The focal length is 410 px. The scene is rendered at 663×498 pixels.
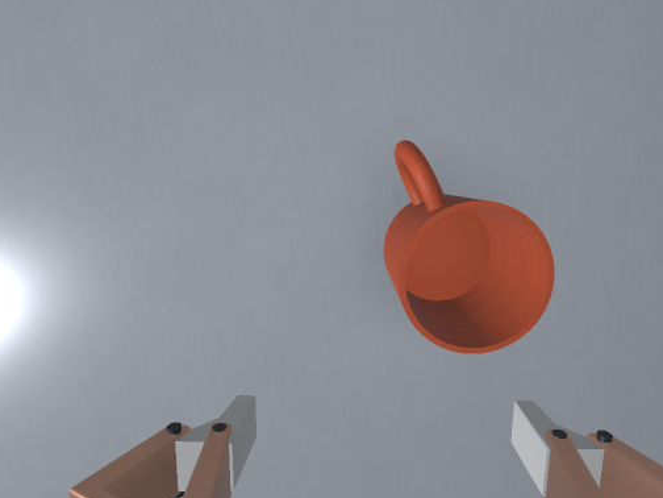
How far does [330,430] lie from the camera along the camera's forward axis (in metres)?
0.295

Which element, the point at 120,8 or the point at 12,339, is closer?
the point at 120,8

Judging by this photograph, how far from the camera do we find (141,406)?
11.67 inches

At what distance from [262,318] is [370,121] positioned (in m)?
0.147

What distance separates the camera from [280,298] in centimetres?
28.0

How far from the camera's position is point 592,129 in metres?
0.253

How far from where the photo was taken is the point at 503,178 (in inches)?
10.26

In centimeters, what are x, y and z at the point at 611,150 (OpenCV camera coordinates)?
(18.1, -6.4, 25.5)

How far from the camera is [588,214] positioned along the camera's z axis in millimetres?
262

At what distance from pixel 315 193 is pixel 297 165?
0.80 inches

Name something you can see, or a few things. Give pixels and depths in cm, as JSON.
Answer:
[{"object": "mug", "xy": [465, 264], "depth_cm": 26.7}]

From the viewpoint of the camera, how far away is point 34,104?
0.870ft

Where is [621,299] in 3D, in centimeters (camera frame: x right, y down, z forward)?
(20.0, 3.5, 27.1)

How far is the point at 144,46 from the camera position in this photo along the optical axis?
0.842ft

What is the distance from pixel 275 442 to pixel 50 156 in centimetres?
23.8

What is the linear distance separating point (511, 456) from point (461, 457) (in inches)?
1.46
